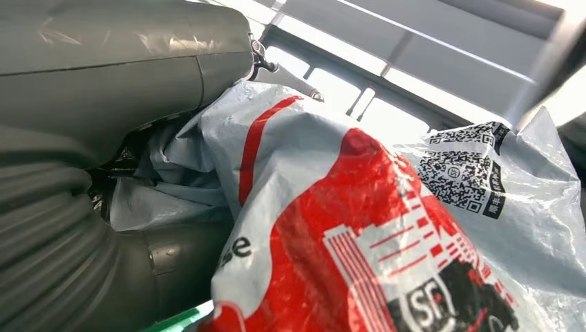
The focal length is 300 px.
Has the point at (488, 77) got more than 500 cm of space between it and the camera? no
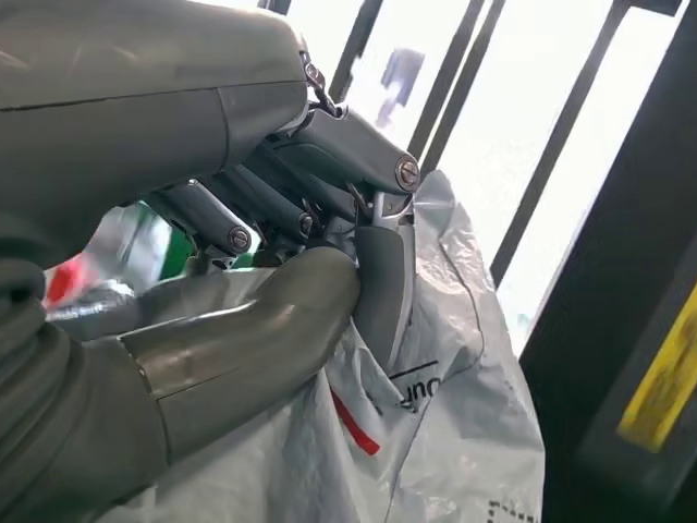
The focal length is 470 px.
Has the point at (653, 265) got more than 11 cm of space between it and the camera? yes
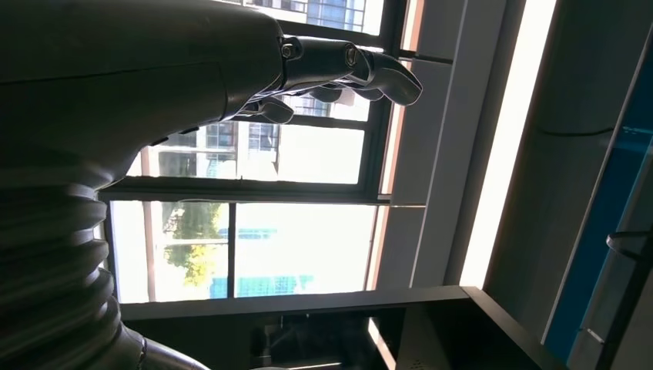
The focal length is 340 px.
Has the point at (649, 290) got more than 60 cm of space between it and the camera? yes
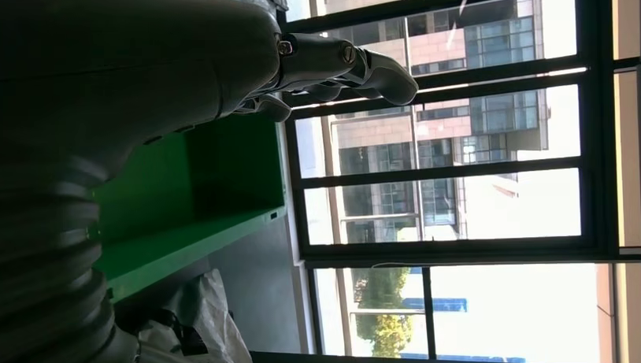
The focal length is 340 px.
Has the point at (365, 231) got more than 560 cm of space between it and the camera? no
